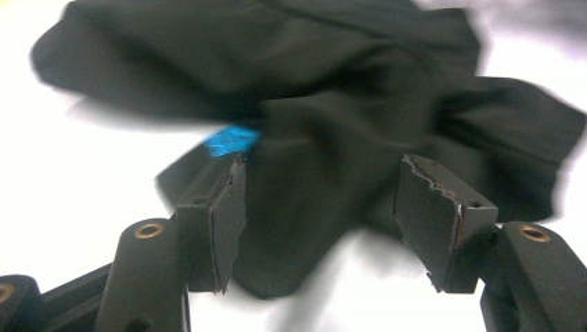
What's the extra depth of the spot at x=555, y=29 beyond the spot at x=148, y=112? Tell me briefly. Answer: 5.7 cm farther.
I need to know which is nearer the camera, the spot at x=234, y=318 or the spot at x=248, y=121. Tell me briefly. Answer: Closer: the spot at x=234, y=318
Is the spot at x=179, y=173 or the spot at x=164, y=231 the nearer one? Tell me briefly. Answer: The spot at x=164, y=231 is nearer the lens.
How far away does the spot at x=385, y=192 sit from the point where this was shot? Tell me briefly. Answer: Approximately 16.2 cm.
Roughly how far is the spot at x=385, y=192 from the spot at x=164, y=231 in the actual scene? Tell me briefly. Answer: I get 12.3 cm.
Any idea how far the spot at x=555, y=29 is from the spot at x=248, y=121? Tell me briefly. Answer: 26.8 cm or so.
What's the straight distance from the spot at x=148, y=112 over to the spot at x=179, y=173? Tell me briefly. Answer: Straight line: 5.5 cm.
